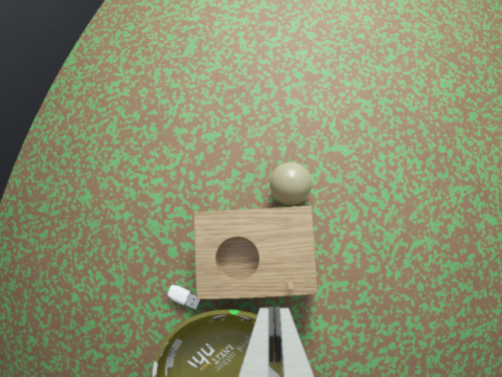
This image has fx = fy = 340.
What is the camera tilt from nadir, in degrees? 14°
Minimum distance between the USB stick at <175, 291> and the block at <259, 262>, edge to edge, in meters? 0.007 m
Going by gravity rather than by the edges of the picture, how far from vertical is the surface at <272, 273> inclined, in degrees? 90°
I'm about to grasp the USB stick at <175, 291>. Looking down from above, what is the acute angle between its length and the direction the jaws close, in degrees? 21°
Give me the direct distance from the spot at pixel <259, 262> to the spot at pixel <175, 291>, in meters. 0.096 m
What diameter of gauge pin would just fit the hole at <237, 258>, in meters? 0.037 m
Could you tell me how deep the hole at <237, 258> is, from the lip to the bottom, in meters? 0.018 m
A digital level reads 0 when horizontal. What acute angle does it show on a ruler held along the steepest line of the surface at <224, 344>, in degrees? 0°
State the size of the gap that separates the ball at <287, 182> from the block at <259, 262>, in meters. 0.007 m
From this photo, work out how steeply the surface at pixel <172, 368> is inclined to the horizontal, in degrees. 49°
